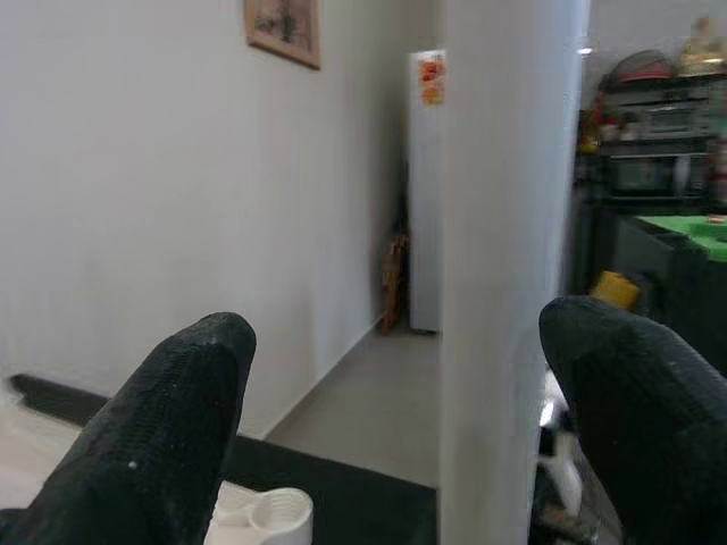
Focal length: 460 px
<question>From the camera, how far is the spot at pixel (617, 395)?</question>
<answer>7.2 cm</answer>
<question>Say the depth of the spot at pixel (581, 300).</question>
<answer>9.4 cm</answer>
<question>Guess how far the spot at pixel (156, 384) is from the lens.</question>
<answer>7.0 cm</answer>
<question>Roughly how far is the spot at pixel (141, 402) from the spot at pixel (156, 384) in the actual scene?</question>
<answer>0.4 cm</answer>
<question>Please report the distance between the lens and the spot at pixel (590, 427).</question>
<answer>7.8 cm</answer>
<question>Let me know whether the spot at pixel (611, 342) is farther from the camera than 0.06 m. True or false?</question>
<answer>true</answer>
